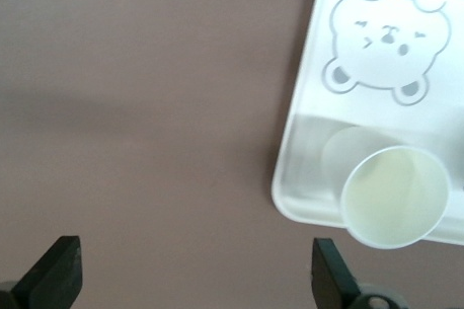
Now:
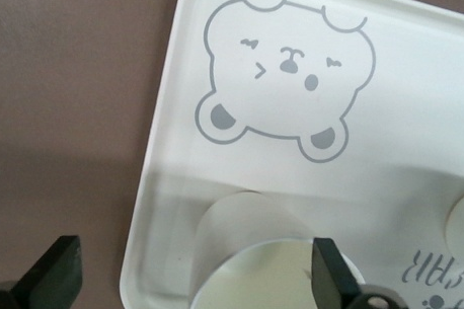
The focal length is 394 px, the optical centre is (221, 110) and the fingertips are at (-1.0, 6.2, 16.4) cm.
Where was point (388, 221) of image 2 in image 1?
[455, 147]
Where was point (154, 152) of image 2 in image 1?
[296, 100]
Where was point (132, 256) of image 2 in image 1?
[279, 171]
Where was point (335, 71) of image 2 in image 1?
[421, 41]
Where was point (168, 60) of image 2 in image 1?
[309, 38]
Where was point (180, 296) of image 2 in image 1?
[309, 197]
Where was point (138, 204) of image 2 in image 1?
[286, 134]
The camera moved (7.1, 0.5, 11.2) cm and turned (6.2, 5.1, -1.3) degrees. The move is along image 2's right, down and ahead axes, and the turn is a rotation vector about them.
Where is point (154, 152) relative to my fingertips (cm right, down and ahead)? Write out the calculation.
Same point in image 1: (296, 100)
Lens distortion: small
With the camera's turn undone = (296, 100) rotated by (-6.2, -5.1, 1.3) degrees = (260, 144)
Shift in x = 260 - 154 = 106 px
Pixels from centre = 260 - 221 = 39 px
Depth = (focal length * move right - pixels from centre * move ahead) / shift = (394 * 7.1 - 39 * 11.2) / 106 = (2797.4 - 436.8) / 106 = 2360.6 / 106 = 22.3 cm
Right of the camera = (x - centre x) * depth / focal length = (154 - 221) * 22.3 / 394 = -3.8 cm
Down from the camera = (y - centre y) * depth / focal length = (152 - 110) * 22.3 / 394 = 2.4 cm
From the fingertips = (right, down, depth) - fingertips = (-3.8, 2.4, 22.3) - (-1.0, 6.2, 16.4) = (-2.8, -3.8, 5.9) cm
Between the fingers? no
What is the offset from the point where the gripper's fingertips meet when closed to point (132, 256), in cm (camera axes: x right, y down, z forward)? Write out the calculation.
Same point in image 1: (279, 171)
Lens distortion: small
With the camera's turn undone = (279, 171) rotated by (-6.2, -5.1, 1.3) degrees = (243, 216)
Shift in x = 243 - 132 = 111 px
Pixels from centre = 243 - 221 = 22 px
Depth = (focal length * move right - pixels from centre * move ahead) / shift = (394 * 7.1 - 22 * 11.2) / 111 = (2797.4 - 246.4) / 111 = 2551 / 111 = 23.0 cm
Right of the camera = (x - centre x) * depth / focal length = (132 - 221) * 23.0 / 394 = -5.2 cm
Down from the camera = (y - centre y) * depth / focal length = (256 - 110) * 23.0 / 394 = 8.5 cm
From the fingertips = (right, down, depth) - fingertips = (-5.2, 8.5, 23.0) - (-1.0, 6.2, 16.4) = (-4.2, 2.3, 6.6) cm
Between the fingers? no
